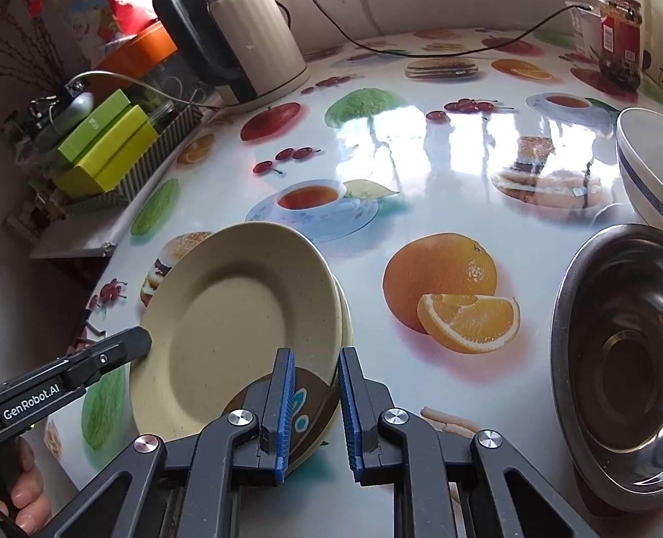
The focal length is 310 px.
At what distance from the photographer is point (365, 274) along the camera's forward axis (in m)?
0.184

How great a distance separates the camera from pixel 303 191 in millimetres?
247

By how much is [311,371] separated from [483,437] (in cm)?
7.3

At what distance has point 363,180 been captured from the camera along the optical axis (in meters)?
0.231

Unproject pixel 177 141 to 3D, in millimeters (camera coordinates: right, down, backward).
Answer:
(-261, -224, -451)

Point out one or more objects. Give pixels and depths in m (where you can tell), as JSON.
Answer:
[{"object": "cream kettle", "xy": [242, 32], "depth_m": 0.304}, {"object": "steel bowl", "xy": [634, 363]}, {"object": "red-lidded jar", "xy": [619, 32]}]

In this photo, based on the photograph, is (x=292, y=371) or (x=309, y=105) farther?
(x=309, y=105)

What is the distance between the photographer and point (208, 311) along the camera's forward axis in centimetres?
17.8

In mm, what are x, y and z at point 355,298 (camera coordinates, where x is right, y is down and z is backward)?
(14, 17, -177)

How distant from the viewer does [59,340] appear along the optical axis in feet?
2.371

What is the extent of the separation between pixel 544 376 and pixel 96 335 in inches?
14.70

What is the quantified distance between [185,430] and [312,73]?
0.494m

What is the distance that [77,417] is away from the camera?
7.72 inches

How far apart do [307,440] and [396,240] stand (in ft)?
0.421

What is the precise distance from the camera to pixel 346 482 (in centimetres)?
12.2

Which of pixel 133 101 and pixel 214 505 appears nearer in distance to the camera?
pixel 214 505

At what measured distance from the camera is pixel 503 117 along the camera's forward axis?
22.4 cm

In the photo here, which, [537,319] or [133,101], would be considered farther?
[133,101]
